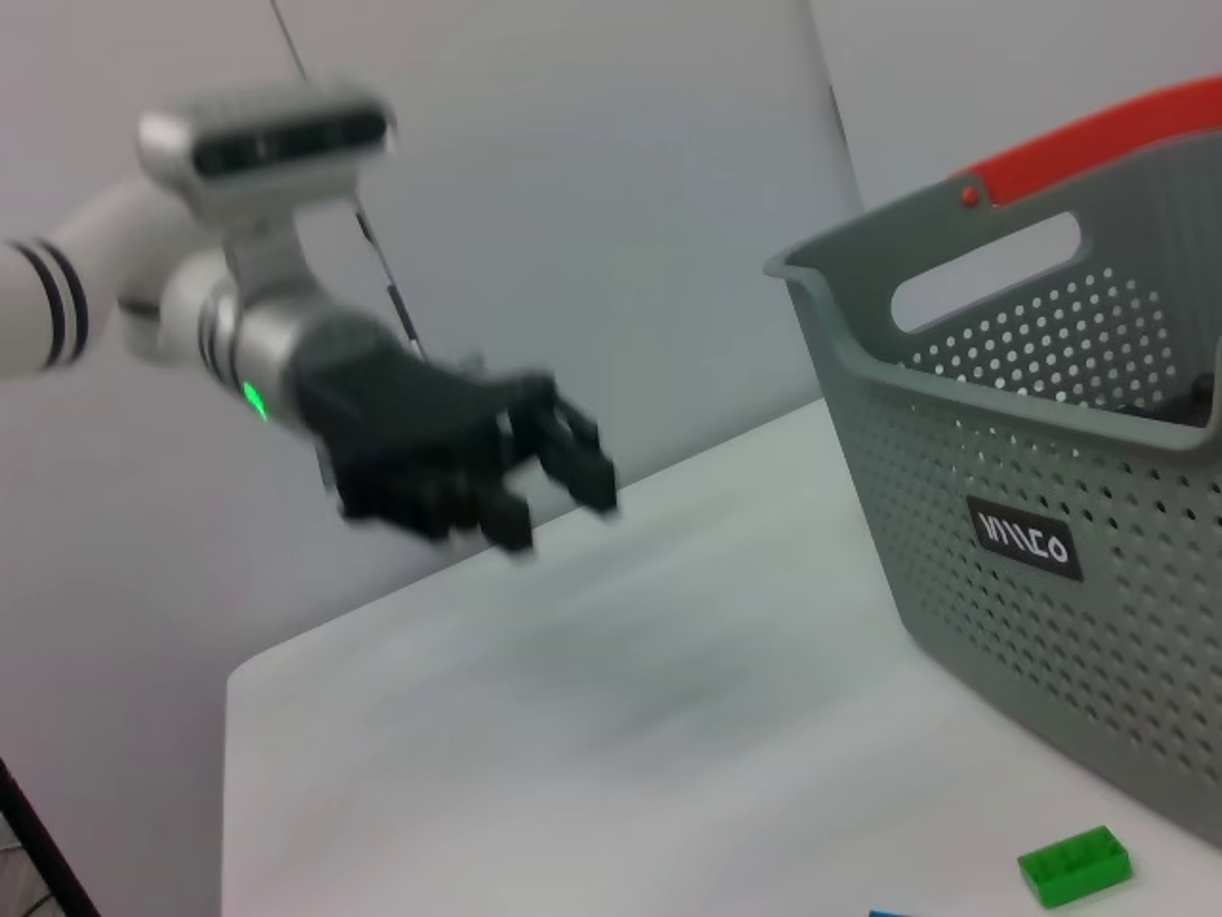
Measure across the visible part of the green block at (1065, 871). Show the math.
Real size ~ 3.4 cm
Edge pixels: (1029, 885), (1125, 849)
Size in the image = sqrt((1125 - 1029)**2 + (885 - 849)**2) = 103 px
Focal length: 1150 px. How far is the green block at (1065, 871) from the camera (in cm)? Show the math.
Depth = focal length * real size / size in the image = 1150 * 3.4 / 103 = 38.0 cm
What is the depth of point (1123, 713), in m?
0.391
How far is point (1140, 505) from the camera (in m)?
0.336
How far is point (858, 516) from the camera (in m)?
0.718
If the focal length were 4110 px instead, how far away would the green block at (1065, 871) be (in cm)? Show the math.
Depth = focal length * real size / size in the image = 4110 * 3.4 / 103 = 135.7 cm
